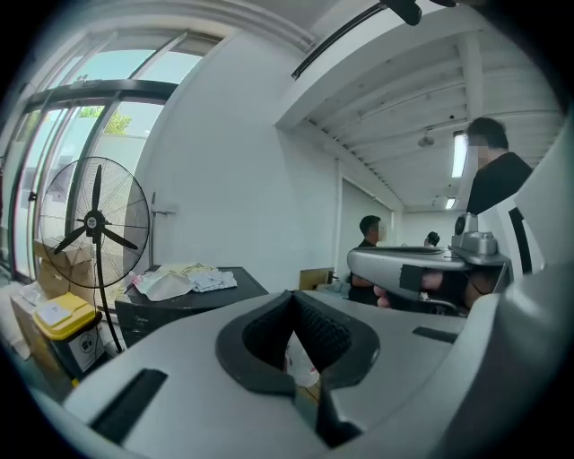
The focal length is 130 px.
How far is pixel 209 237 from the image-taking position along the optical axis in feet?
3.28

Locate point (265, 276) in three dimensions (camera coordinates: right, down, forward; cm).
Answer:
(-23.4, 49.3, 129.9)

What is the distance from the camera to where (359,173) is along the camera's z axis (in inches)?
90.87

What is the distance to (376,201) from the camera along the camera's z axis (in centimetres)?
327.7

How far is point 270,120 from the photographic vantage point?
128.1 centimetres

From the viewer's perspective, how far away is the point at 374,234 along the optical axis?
1248 mm

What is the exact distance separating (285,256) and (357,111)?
1910 mm

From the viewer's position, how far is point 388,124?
50.19 inches

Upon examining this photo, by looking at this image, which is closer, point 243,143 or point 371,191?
point 243,143

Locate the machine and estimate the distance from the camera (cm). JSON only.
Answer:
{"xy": [194, 295], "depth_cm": 41.2}

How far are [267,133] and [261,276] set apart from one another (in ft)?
4.90

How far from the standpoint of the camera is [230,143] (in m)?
1.06

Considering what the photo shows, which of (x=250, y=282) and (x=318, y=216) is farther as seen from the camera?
(x=318, y=216)

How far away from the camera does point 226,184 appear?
42.07 inches

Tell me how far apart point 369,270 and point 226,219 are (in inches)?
45.49

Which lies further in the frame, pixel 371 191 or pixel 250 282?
pixel 371 191

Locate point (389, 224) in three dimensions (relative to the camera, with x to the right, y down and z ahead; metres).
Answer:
(3.457, -0.094, 4.063)

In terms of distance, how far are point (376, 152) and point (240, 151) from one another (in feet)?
7.24
